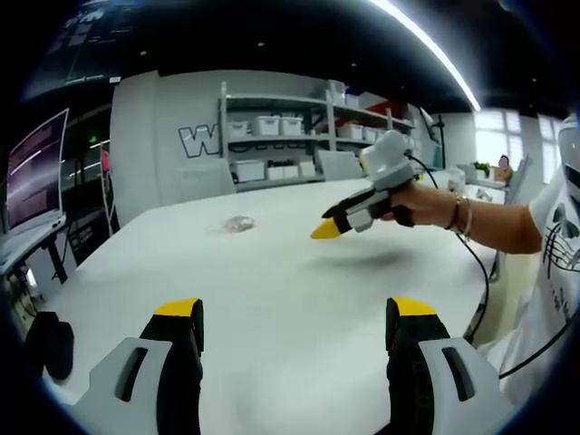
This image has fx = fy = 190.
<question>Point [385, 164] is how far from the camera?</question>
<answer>It's roughly 0.234 m from the lens.</answer>
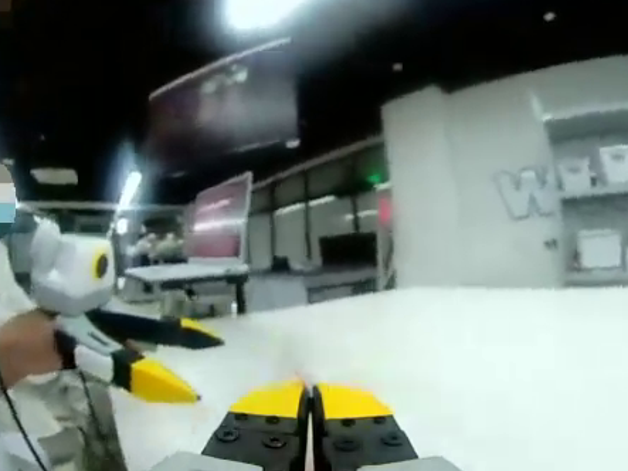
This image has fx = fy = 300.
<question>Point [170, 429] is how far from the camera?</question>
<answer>It's roughly 0.204 m from the lens.</answer>
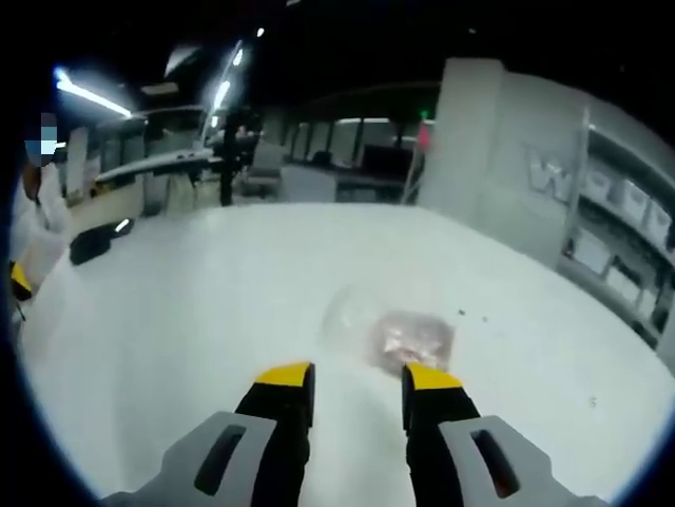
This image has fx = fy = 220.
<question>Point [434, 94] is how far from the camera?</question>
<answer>It's roughly 2.302 m from the lens.</answer>
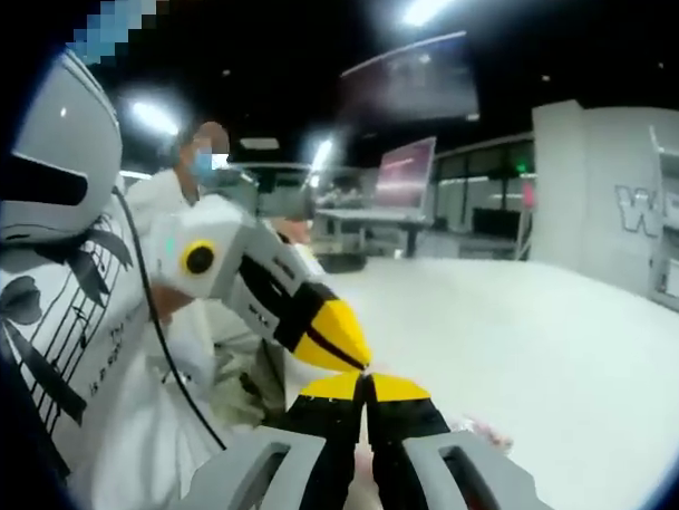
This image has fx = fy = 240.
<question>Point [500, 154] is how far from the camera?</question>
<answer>It's roughly 2.849 m from the lens.</answer>
